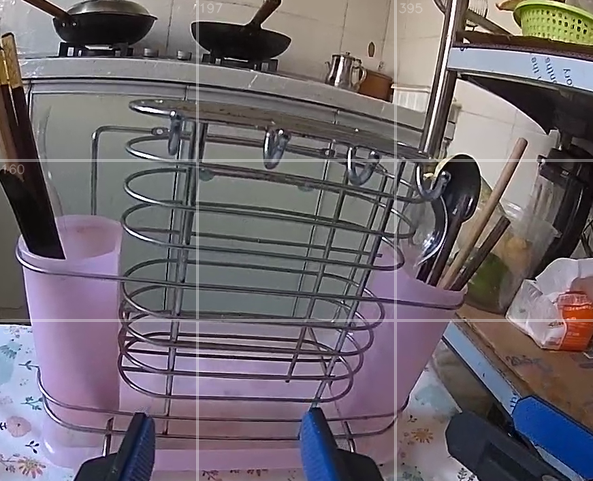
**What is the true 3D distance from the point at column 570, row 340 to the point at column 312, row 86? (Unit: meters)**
0.833 metres

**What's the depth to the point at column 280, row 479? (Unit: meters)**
0.272 metres

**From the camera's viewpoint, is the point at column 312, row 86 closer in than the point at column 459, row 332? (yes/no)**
no

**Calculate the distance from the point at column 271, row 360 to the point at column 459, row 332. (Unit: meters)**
0.335 metres

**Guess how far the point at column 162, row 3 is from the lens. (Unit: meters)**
1.323 metres

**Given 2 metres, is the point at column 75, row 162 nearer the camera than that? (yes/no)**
yes

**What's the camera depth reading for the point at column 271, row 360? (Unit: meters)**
0.331 metres

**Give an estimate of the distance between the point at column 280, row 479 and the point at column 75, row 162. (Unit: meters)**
0.941 metres

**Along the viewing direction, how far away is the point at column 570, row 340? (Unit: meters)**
0.518 metres

